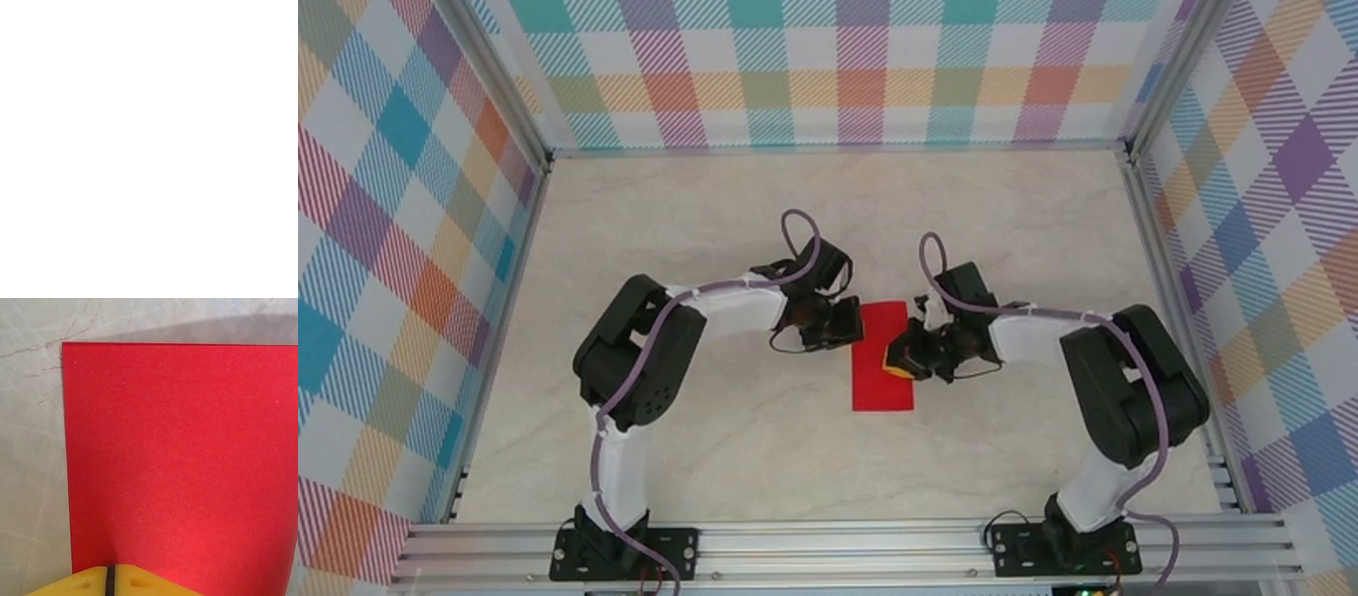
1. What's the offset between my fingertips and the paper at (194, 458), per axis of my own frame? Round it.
Right by 3 cm, up by 3 cm and forward by 2 cm
